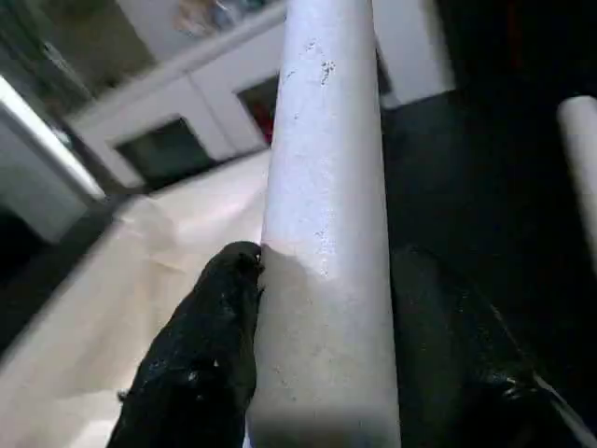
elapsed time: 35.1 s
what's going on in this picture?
a long white cylinder sits between two black gripper fingers, with a dark surface and blurry white cabinet-like shapes behind it.
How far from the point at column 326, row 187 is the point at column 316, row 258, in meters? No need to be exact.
~0.02 metres
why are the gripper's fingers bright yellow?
they're not, they're black
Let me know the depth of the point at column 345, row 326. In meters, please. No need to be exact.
Approximately 0.08 metres.
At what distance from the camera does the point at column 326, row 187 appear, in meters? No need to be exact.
0.10 metres or so.
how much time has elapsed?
35.1 s
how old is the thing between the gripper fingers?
can't tell from the photo
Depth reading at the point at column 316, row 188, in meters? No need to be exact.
0.10 metres, roughly.
